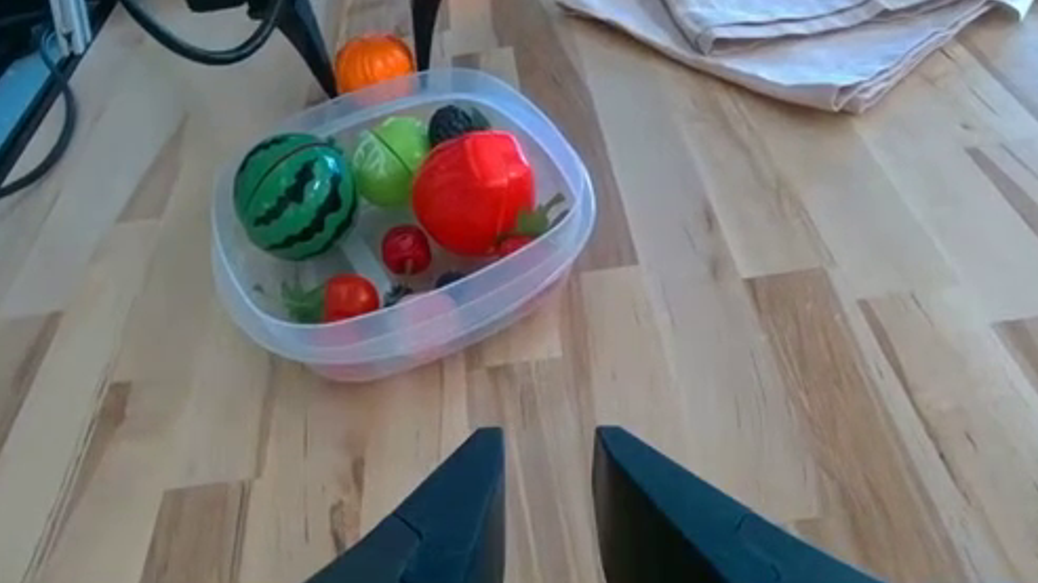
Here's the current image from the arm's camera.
### Reading the image from left to right, which do you come to first, the dark berry or the striped melon?
the striped melon

### If someone named the wrong side of the dark berry for the striped melon from the camera's view, which side would the error say: right or left?
right

